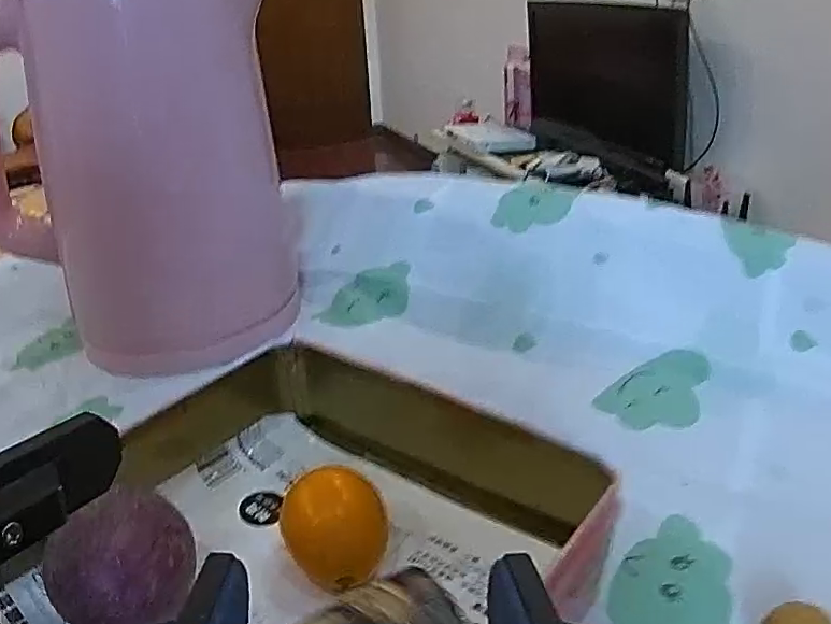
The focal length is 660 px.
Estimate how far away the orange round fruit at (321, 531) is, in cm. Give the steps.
Physical size ≈ 3.4 cm
Edge pixels: (286, 546), (383, 507)
Size in the image = √((383 - 286)² + (546 - 507)²) = 105 px
Depth = focal length × physical size / size in the image = 660 × 3.4 / 105 = 21.4 cm
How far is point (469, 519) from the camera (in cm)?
23.7
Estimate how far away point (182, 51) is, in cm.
27.5
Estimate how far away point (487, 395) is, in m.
0.309
